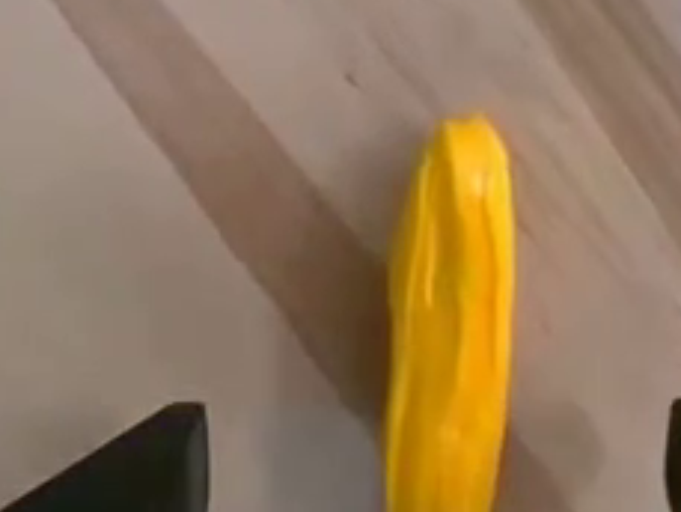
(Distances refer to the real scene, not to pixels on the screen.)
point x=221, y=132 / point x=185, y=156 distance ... 0.5 centimetres
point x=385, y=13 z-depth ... 11.2 centimetres
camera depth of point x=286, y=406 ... 12.1 centimetres
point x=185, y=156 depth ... 11.6 centimetres
